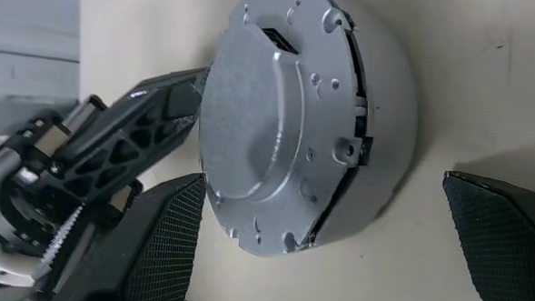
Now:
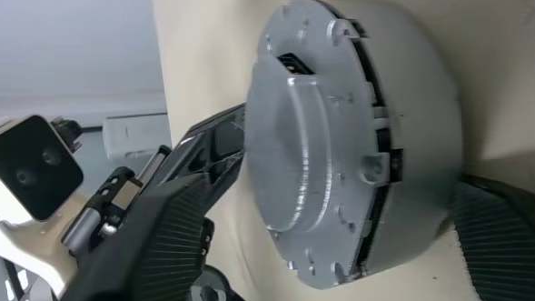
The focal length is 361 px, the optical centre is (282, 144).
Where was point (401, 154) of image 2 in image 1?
[370, 141]
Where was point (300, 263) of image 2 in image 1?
[243, 231]
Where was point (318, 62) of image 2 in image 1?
[305, 43]
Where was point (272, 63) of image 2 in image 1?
[255, 34]
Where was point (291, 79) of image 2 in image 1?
[276, 54]
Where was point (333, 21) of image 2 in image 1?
[329, 8]
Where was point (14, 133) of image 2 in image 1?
out of view
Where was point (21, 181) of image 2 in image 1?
out of view
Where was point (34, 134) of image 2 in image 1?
out of view
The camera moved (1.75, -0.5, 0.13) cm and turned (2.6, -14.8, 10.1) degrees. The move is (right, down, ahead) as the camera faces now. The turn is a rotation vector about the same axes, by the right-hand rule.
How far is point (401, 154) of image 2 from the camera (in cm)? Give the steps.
In image 1: (370, 141)
Lens distortion: small
Corrected for the turn = (370, 141) rotated by (-2.6, 14.8, -10.1) degrees = (477, 132)
Parallax in x = 477 - 401 = 76 px
Pixels from centre = 477 - 282 = 195 px
Depth = (focal length × move right - pixels from centre × move ahead) / parallax = (361 × 1.75 - 195 × 0.13) / 76 = (631.75 - 25.35) / 76 = 606.4 / 76 = 8.0 cm
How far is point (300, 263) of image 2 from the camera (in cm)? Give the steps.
In image 1: (243, 231)
Lens distortion: small
Corrected for the turn = (243, 231) rotated by (-2.6, 14.8, -10.1) degrees = (354, 247)
Parallax in x = 354 - 300 = 54 px
Pixels from centre = 354 - 282 = 72 px
Depth = (focal length × move right - pixels from centre × move ahead) / parallax = (361 × 1.75 - 72 × 0.13) / 54 = (631.75 - 9.36) / 54 = 622.39 / 54 = 11.5 cm
